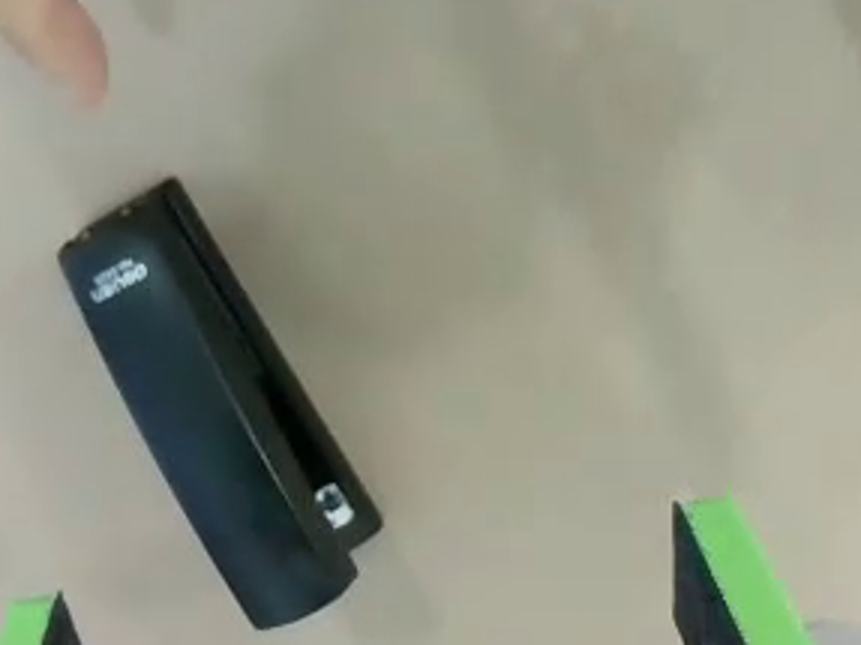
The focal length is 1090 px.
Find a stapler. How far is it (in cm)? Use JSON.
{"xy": [220, 406], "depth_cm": 25.4}
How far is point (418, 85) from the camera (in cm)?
28.3
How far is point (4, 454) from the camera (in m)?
0.30
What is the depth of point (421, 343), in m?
0.30
